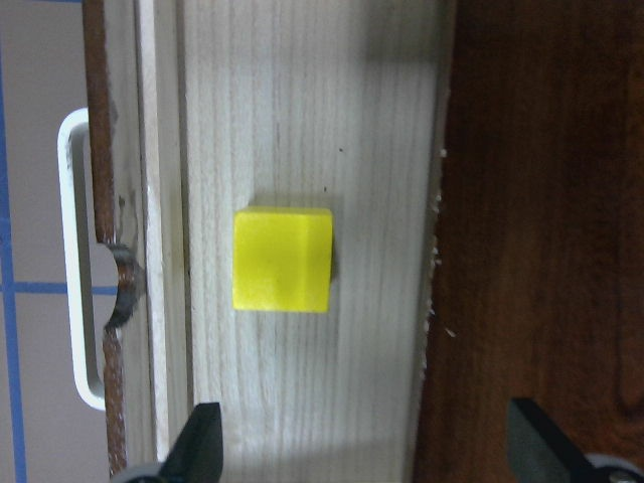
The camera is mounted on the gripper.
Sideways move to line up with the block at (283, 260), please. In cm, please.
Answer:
3.4 centimetres to the left.
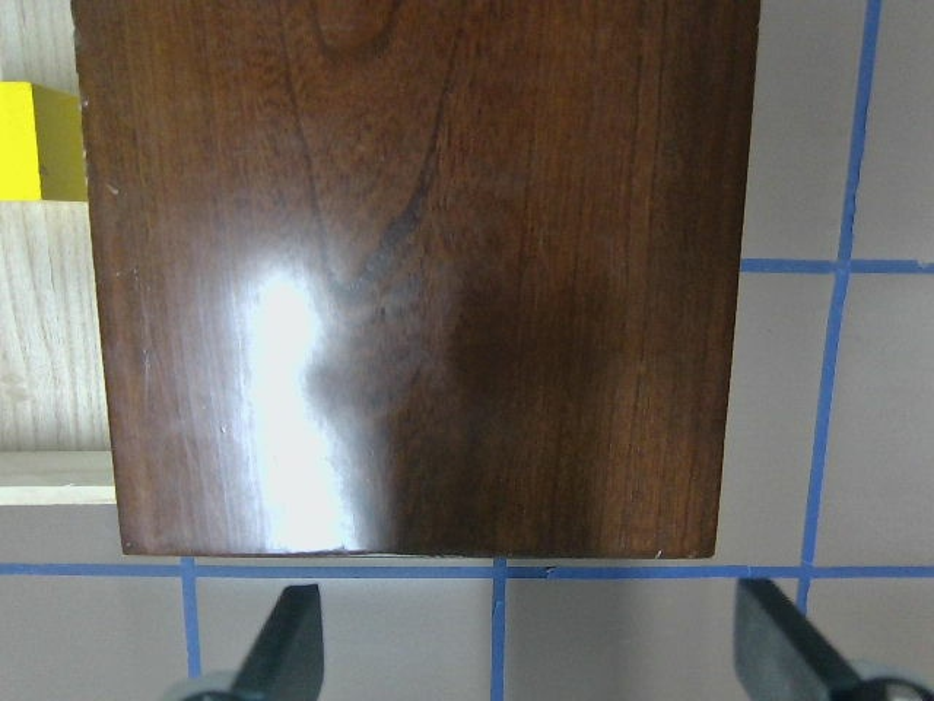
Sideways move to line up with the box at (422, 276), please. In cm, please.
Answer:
3.3 centimetres to the left.
